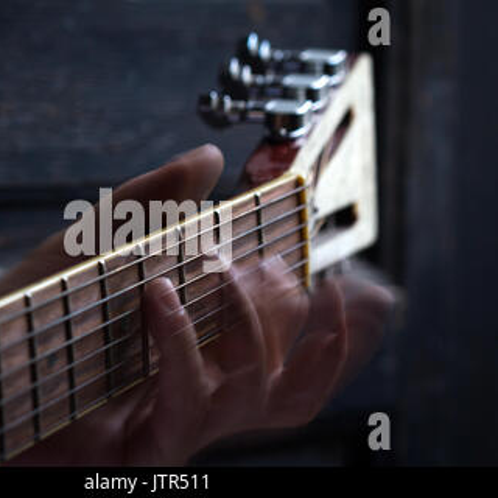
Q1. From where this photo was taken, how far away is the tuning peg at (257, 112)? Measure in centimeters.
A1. approximately 50.2 centimeters

